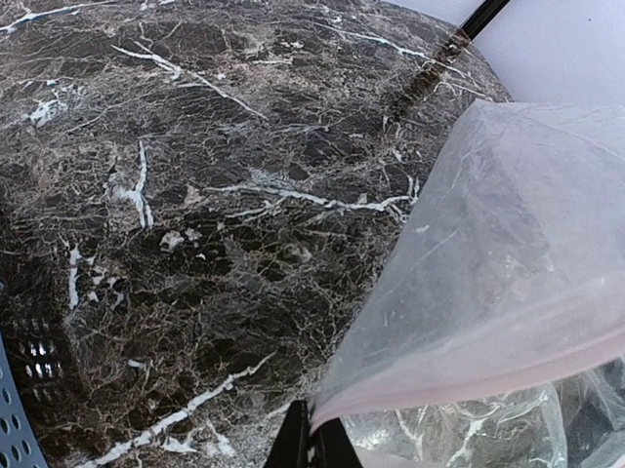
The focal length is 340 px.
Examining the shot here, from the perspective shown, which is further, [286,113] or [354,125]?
[354,125]

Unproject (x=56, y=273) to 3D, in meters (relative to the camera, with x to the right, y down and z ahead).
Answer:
(-0.156, 0.024, 0.170)

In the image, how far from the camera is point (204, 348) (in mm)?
191

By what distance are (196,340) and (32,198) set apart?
0.152 meters

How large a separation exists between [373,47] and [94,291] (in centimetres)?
41.0

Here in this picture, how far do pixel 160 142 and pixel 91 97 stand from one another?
7.9cm

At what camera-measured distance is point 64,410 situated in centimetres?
14.3

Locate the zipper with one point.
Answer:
[469, 388]

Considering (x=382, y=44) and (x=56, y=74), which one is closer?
(x=56, y=74)

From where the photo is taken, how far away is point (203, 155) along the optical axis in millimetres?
238

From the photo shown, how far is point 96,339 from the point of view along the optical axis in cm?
16.7

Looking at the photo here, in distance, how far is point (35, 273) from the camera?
164mm

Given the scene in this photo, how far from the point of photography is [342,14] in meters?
0.392

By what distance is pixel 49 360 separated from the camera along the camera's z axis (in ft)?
0.493

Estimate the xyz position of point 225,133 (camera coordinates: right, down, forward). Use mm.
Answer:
(-63, -81, 252)

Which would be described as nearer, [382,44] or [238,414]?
[238,414]

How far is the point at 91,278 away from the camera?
0.178m

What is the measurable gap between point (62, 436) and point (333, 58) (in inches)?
16.39
